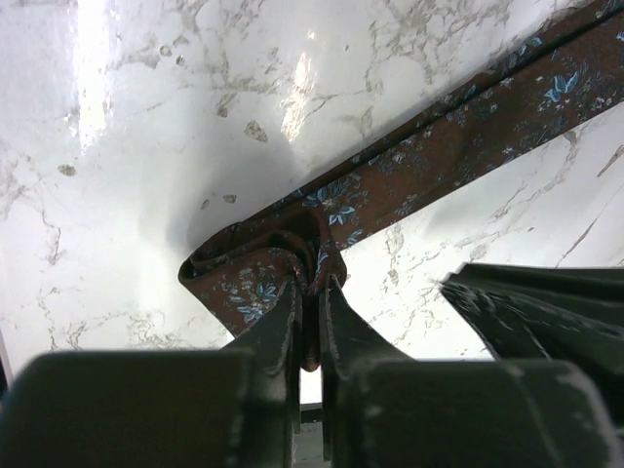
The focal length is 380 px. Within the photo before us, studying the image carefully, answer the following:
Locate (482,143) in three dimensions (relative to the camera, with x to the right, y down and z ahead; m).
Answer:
(0.076, -0.043, 0.176)

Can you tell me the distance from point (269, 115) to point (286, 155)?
0.020 m

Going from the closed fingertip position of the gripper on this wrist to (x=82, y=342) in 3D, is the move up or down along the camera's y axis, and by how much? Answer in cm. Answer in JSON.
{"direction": "down", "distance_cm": 3.9}

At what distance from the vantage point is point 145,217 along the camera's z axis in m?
0.168

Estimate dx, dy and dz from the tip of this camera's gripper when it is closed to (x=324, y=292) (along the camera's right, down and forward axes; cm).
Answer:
(0.4, 0.1, -2.0)

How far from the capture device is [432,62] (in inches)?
6.27

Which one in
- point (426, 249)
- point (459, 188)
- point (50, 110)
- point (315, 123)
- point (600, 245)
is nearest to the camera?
point (50, 110)

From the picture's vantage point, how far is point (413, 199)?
0.188 m

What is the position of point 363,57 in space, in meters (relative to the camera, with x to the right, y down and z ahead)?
(0.018, -0.071, 0.150)

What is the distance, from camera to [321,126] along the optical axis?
6.45 inches

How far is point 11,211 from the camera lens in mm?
151

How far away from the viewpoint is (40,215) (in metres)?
0.155

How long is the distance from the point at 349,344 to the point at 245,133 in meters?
0.106

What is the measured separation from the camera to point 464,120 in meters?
0.167

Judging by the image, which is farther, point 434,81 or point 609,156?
point 609,156

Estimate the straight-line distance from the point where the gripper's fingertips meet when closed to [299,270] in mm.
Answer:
7

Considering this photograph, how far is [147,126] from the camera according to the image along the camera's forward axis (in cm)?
14.5

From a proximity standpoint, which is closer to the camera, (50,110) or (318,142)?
(50,110)

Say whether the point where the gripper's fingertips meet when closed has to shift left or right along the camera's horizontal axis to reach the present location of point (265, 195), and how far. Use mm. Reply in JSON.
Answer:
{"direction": "left", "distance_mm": 22}

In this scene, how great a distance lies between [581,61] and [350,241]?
5.07 inches

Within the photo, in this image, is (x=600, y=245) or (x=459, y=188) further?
(x=600, y=245)

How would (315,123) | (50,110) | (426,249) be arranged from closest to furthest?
1. (50,110)
2. (315,123)
3. (426,249)

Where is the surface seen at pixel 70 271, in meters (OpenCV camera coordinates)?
(-0.114, 0.016, 0.175)

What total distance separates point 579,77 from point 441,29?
69 mm

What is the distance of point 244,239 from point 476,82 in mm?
124

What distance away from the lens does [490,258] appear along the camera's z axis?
0.255 m
